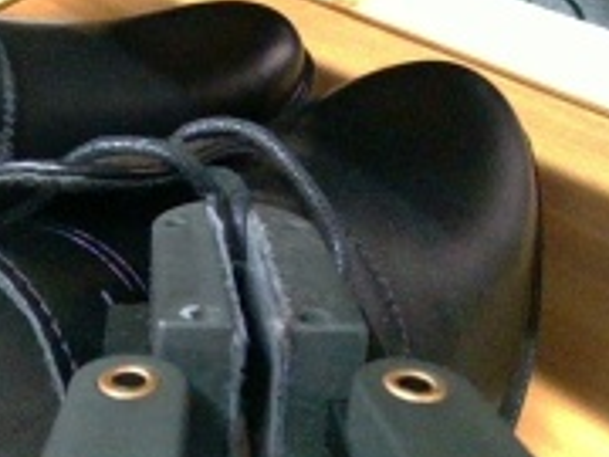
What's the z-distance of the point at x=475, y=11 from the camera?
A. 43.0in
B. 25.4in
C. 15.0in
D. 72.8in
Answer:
C
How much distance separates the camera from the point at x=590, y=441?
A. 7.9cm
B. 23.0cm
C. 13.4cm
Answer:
B
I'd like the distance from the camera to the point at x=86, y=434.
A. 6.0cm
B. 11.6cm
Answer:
A
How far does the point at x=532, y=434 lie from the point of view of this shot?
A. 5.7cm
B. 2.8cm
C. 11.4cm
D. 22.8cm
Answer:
D
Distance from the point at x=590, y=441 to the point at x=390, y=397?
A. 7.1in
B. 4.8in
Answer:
A
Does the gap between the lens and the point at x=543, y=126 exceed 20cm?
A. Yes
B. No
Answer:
A
